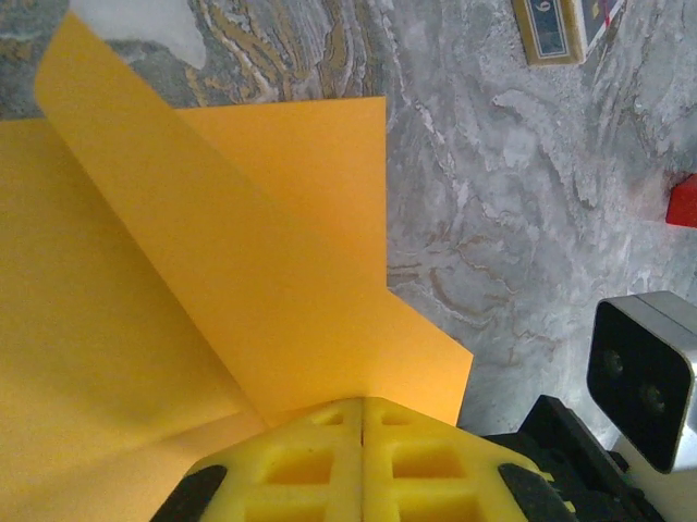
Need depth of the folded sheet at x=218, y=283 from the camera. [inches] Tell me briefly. It's about 2.6 inches away.
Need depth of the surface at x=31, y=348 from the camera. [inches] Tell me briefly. It's about 2.7 inches away.
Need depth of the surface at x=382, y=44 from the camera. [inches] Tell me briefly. It's about 4.1 inches away.
